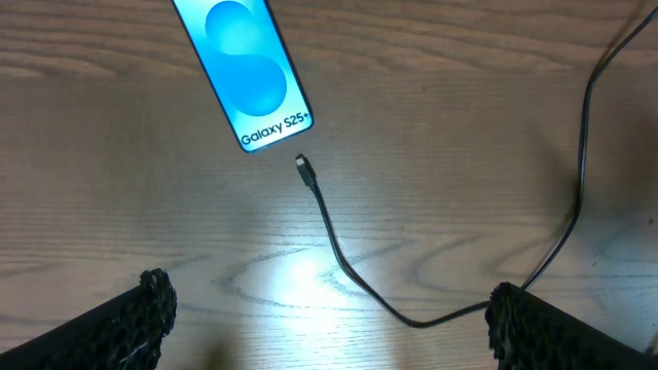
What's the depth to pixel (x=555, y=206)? 379mm
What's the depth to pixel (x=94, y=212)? 323mm
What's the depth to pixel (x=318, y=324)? 381mm
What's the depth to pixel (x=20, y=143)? 301mm
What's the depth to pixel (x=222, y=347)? 376mm
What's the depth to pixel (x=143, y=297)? 87mm
